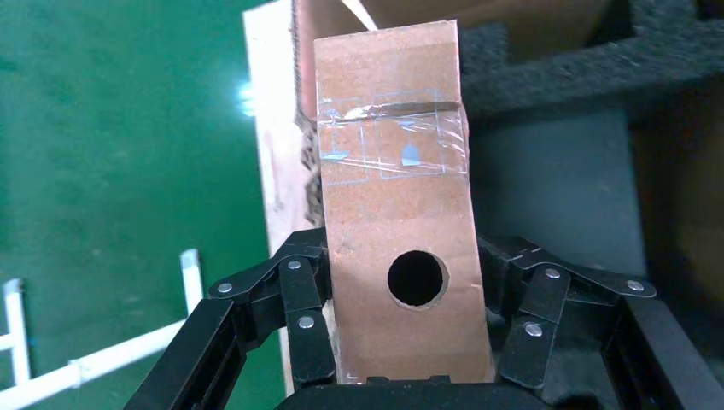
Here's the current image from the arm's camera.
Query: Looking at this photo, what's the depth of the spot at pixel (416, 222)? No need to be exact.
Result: Roughly 5 in from the viewpoint.
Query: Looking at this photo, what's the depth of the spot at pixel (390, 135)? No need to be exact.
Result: Roughly 5 in from the viewpoint.
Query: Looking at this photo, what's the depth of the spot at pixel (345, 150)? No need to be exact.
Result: Roughly 5 in from the viewpoint.
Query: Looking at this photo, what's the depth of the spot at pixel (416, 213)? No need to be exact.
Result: Roughly 5 in from the viewpoint.
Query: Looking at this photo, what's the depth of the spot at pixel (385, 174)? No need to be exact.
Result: Roughly 5 in from the viewpoint.
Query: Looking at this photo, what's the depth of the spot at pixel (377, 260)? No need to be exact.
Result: Roughly 5 in from the viewpoint.
